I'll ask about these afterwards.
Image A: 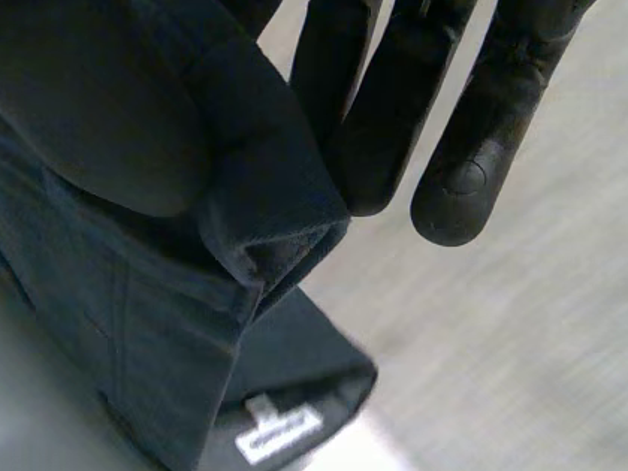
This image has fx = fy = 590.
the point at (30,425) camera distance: 10.2 inches.
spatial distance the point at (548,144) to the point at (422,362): 9.1 inches.
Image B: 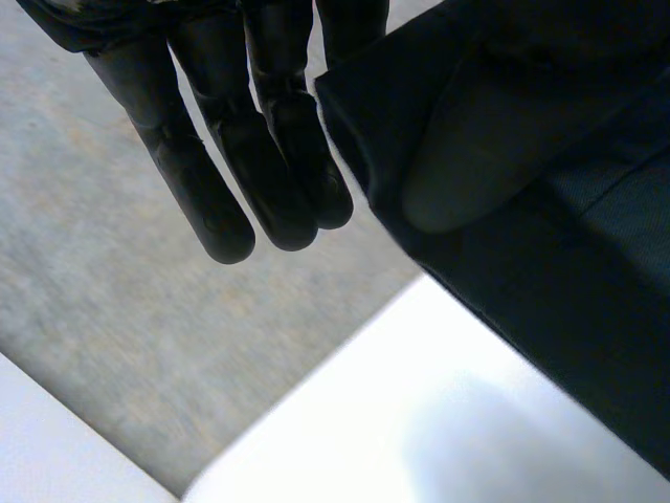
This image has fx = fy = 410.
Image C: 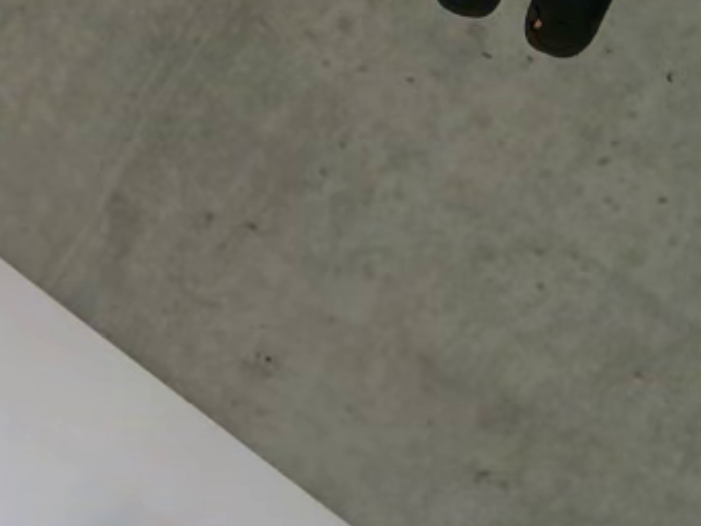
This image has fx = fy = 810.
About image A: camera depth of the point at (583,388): 20.6 inches.
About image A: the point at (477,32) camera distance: 22.5 inches.
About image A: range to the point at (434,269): 22.5 inches.
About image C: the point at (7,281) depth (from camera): 27.9 inches.
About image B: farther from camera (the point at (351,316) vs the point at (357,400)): The point at (351,316).
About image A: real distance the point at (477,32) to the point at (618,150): 6.6 inches.
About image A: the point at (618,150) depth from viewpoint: 20.8 inches.
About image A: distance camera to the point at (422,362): 22.4 inches.
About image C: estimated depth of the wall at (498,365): 26.9 inches.
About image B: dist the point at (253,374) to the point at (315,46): 18.2 inches.
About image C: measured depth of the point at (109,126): 28.0 inches.
